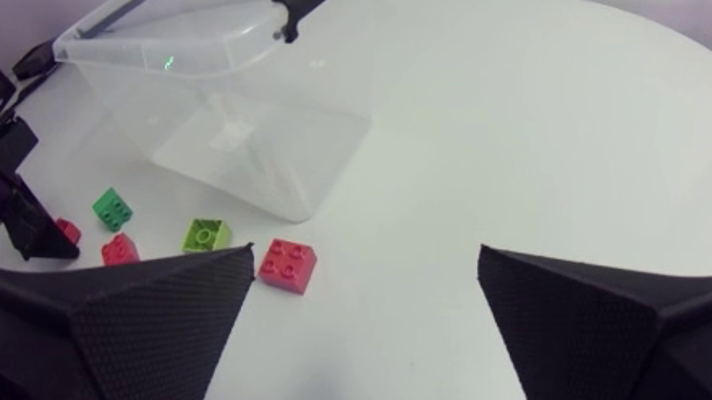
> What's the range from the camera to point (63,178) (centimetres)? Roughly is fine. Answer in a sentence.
Point (63,178) sits 40 cm from the camera.
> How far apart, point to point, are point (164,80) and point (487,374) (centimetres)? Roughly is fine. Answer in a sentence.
Taking depth into account, point (164,80) and point (487,374) are 28 cm apart.
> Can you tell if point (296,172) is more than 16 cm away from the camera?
Yes
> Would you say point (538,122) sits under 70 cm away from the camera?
Yes
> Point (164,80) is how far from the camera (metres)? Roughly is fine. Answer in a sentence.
From the lens, point (164,80) is about 0.21 m away.
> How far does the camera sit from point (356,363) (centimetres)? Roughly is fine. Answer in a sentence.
Relative to the camera, point (356,363) sits at a depth of 23 cm.
